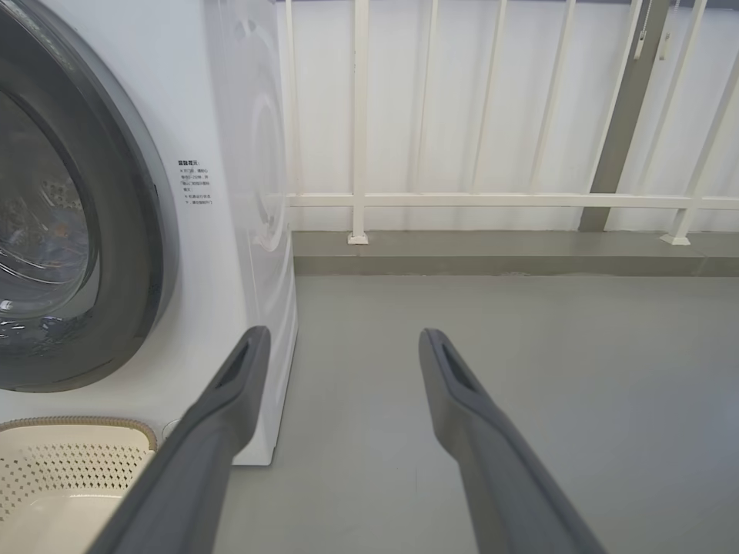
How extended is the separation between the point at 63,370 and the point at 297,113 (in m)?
0.958

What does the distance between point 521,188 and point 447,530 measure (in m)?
1.099

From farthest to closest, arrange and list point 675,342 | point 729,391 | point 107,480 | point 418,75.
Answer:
point 418,75
point 675,342
point 729,391
point 107,480

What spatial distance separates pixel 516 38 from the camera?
1.093 meters

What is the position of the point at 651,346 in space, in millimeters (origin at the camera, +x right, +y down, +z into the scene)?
(660, 163, 934)

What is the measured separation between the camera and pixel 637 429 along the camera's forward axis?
0.702m

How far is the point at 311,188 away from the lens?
125.0cm

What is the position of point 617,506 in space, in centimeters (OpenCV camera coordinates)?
(35.7, 33.1, 56.4)

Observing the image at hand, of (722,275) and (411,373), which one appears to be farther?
(722,275)

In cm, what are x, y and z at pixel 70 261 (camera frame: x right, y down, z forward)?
(-36.3, -1.9, 42.1)

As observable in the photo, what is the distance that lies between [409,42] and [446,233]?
63.4 centimetres

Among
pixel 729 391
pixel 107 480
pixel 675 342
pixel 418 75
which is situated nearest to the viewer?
pixel 107 480

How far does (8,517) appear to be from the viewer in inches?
19.06

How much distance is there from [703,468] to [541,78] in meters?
1.033

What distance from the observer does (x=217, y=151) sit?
0.369m

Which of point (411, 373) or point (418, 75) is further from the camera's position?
point (418, 75)

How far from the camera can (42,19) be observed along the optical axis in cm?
27.9

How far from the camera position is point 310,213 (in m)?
1.298

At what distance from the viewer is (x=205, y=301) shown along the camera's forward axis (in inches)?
17.30

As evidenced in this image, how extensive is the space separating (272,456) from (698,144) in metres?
1.384

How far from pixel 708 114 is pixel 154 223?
1417 mm

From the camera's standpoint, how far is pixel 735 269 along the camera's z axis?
121.5cm

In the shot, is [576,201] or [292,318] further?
[576,201]
